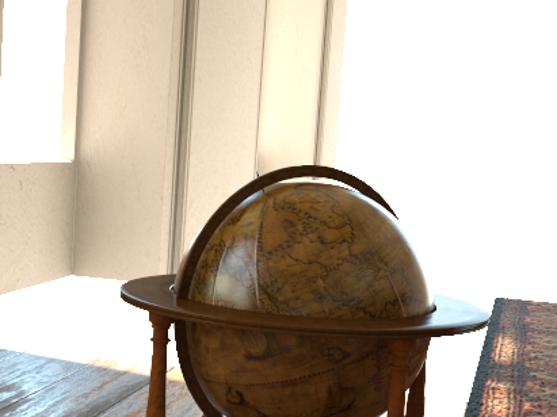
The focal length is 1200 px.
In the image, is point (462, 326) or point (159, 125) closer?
point (462, 326)

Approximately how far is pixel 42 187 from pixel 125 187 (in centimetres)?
98

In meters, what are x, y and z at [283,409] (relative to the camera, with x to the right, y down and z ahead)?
(0.02, 0.65, 3.88)

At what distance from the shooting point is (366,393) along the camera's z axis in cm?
389

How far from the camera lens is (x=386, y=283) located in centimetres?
387

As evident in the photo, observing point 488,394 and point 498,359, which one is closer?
point 488,394

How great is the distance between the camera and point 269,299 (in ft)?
12.4

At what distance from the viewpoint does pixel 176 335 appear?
12.9 feet

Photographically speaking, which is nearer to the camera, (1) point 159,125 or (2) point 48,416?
(2) point 48,416

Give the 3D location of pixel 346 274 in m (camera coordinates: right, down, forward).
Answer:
(0.21, 0.21, 3.81)

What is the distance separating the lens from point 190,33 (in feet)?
39.0

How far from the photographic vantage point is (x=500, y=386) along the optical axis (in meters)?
7.72

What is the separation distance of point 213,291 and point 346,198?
551mm

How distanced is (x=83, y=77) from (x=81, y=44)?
32 cm

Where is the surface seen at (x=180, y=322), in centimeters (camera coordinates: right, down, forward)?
(-32, 38, 394)

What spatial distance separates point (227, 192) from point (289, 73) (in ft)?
19.5

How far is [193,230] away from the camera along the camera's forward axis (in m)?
12.4

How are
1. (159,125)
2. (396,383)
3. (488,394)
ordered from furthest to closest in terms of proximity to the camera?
(159,125) → (488,394) → (396,383)

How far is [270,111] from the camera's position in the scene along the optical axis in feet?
63.6

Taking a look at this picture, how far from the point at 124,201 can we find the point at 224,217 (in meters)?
7.81

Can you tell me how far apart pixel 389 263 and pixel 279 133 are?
1553 cm

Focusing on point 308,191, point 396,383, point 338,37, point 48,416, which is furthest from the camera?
point 338,37

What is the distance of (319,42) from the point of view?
19190 millimetres
